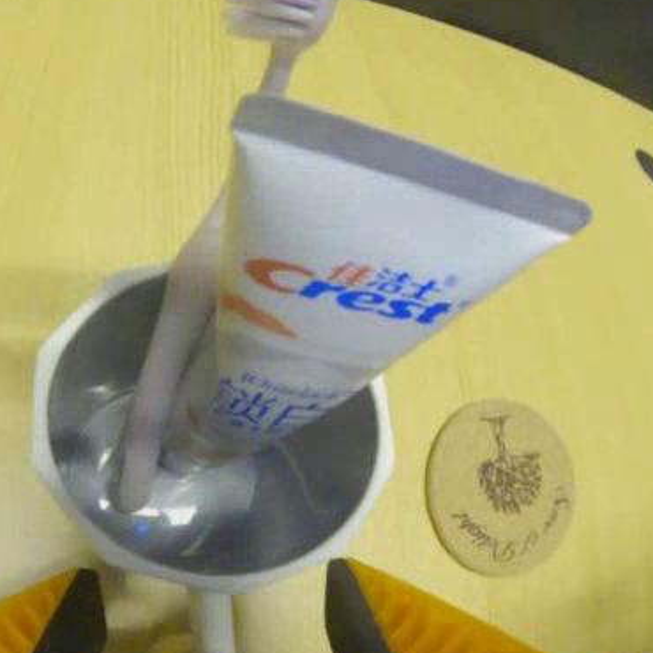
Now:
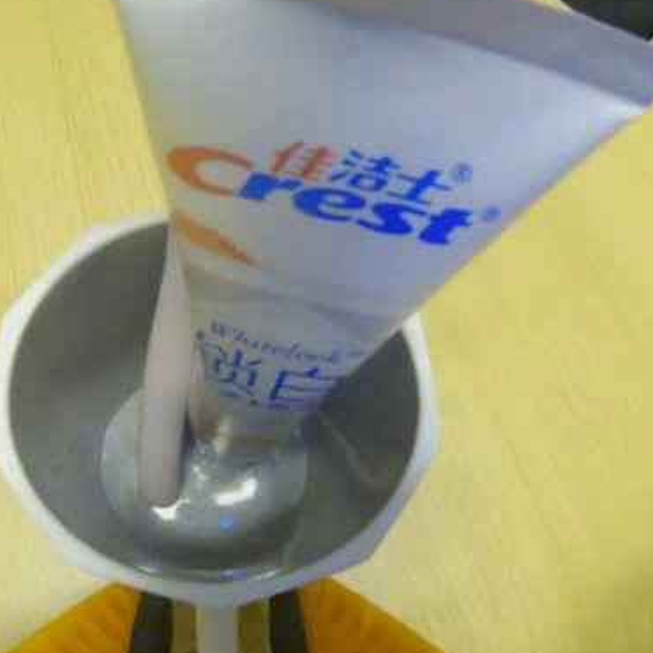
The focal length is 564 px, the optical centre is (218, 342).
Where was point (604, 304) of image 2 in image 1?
out of view
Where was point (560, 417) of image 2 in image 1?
out of view
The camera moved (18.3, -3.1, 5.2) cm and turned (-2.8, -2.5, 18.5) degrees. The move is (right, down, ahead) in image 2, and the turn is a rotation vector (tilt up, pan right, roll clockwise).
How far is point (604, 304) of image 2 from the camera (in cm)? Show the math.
Same point in image 1: out of view, so can't triangulate
Depth by eye ≈ 23.1 cm
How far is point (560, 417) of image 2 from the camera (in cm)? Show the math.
Same point in image 1: out of view, so can't triangulate
Depth by eye ≈ 20.7 cm
